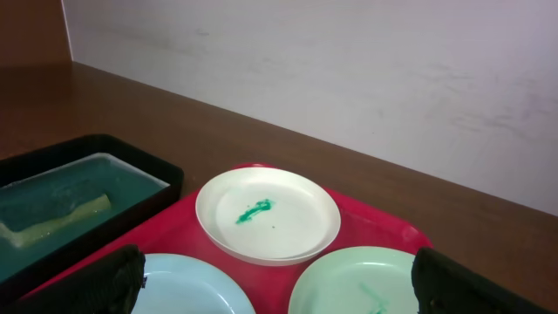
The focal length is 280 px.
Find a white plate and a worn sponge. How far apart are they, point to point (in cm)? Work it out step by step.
White plate: pixel (275, 236), depth ≈ 35.3 cm
Worn sponge: pixel (33, 217), depth ≈ 30.8 cm
Offset across the image ≈ 26.9 cm
Depth offset = 35.3 - 30.8 = 4.5 cm
Straight-line distance = sqrt(offset across the image^2 + depth offset^2) = sqrt(26.9^2 + 4.5^2) = 27.3 cm
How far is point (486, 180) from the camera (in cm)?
54.7
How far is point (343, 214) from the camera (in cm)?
41.8
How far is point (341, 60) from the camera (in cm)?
58.1
